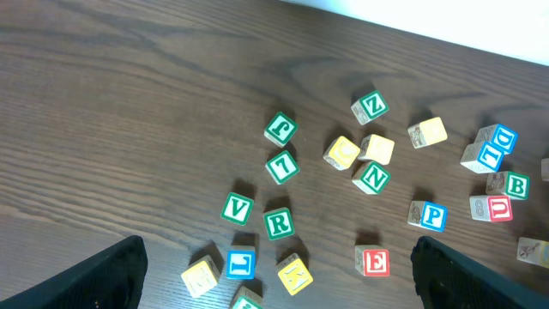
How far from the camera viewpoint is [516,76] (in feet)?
1.322

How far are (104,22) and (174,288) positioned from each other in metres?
0.356

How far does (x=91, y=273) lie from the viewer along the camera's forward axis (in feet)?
0.232

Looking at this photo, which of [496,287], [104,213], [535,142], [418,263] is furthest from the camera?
[535,142]

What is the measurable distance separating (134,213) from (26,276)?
0.136 m

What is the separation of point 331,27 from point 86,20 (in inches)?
13.09

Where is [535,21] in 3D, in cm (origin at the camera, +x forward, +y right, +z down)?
(34.0, 31.8, -16.4)

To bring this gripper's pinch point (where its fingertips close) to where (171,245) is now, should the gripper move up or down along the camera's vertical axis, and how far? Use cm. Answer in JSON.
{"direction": "down", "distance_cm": 7.7}

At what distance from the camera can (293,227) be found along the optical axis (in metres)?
0.353

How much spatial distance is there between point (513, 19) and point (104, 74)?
0.523 meters

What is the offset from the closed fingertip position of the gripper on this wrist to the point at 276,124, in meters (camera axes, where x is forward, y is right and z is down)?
(0.239, 0.001, -0.070)

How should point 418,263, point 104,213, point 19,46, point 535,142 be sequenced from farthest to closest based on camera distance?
point 535,142
point 19,46
point 104,213
point 418,263

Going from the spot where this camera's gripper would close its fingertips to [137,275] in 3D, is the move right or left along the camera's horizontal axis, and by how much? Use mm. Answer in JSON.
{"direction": "left", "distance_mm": 45}

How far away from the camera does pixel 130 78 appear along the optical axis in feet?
1.184

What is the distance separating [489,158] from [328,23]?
27.6cm

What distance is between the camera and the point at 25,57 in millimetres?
355

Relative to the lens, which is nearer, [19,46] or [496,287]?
[496,287]

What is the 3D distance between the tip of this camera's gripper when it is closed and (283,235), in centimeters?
22.9

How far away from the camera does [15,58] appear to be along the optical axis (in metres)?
0.354

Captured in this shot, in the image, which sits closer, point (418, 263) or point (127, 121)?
point (418, 263)

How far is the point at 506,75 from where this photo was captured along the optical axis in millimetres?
402

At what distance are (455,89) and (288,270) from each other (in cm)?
33.7

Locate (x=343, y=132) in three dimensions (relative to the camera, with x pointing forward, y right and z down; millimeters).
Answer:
(372, 89, -29)

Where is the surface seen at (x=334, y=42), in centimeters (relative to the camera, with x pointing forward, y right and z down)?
(38.9, 8.2, -15.7)

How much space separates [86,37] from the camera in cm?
36.4

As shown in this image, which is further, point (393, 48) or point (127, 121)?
point (393, 48)

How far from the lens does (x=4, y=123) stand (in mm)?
341
